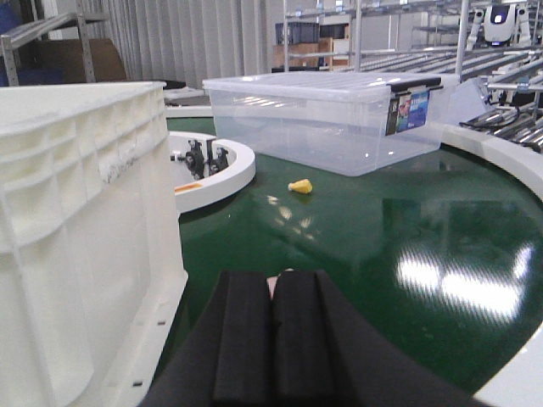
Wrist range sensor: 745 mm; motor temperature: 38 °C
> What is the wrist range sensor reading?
745 mm
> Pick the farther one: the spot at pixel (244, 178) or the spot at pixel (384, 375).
the spot at pixel (244, 178)
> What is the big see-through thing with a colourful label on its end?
It's a clear plastic storage bin with a lid.
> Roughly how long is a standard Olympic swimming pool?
About 50 metres
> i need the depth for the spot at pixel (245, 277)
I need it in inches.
4.4 inches
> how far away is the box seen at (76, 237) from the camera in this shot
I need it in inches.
9.6 inches
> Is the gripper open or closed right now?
It looks closed, with its two dark fingers right next to each other.
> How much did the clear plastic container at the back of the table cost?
Can't tell from the photo.
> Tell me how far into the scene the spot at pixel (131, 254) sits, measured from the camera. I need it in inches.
14.0 inches
